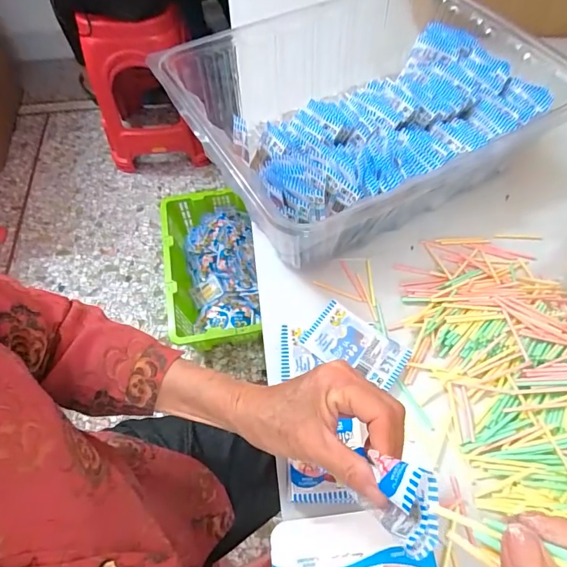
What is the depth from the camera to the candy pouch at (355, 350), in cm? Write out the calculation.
Opposite edges: (313, 321), (398, 379)
True size across the line of sight ≈ 11.0 cm
Apparent size = sqrt((398 - 313)^2 + (379 - 321)^2) = 103 px
Focal length ≈ 400 px
Distance = focal length * true size / apparent size = 400 * 11.0 / 103 = 42.7 cm
